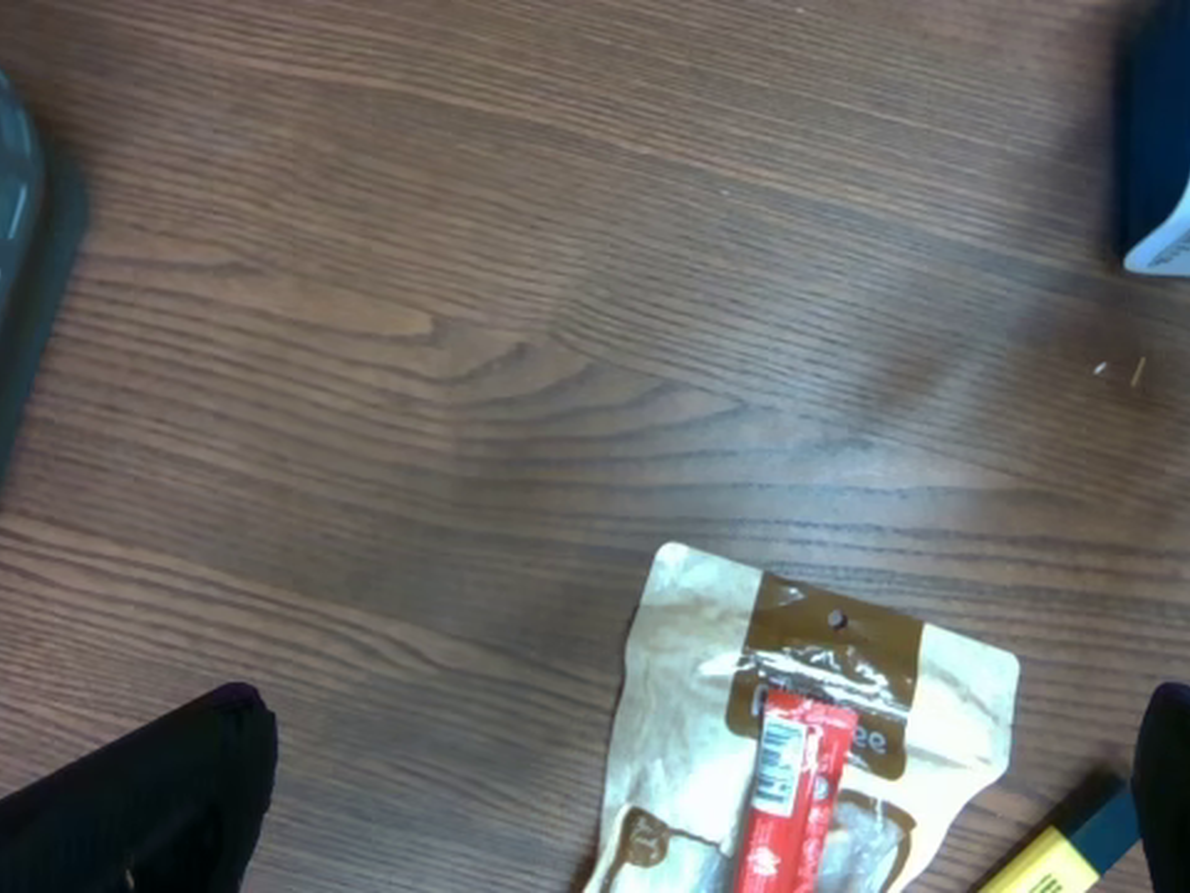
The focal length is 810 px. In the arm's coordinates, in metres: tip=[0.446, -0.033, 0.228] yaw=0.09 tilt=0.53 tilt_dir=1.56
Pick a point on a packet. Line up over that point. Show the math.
Packet: at (742, 633)
Where the gripper would land: (658, 573)
Gap right in the picture ≈ 0.032 m
Gap up in the picture ≈ -0.023 m
Picture right, in the arm's axes = (cos(yaw), sin(yaw)) = (cos(0.09), sin(0.09)) = (0.996, 0.090)
Picture up, in the arm's axes = (-sin(yaw), cos(yaw)) = (-0.090, 0.996)
Move = gap right · picture right + gap up · picture up = 0.032 · (0.996, 0.090) + (-0.023) · (-0.090, 0.996) = (0.034, -0.020) m
Goal = tip + move = (0.446, -0.033) + (0.034, -0.020) = (0.480, -0.053) m
Length of the move = √(0.034² + (-0.020)²) = 0.039 m
Lined up already (within 0.02 m)? 0.039 ≥ 0.02, so no
